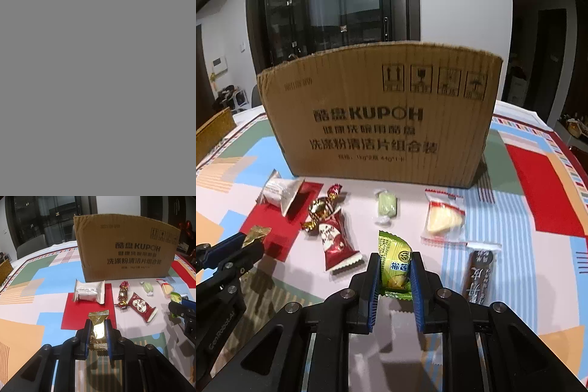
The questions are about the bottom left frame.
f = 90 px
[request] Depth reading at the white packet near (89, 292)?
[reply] 6.5 inches
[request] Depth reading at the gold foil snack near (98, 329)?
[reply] 4.4 inches
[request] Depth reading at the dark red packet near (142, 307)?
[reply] 5.5 inches
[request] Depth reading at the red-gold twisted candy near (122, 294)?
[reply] 6.4 inches
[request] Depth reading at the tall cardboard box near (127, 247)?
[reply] 5.9 inches
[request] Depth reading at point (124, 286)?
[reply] 7.1 inches
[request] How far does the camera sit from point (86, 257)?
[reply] 6.4 inches
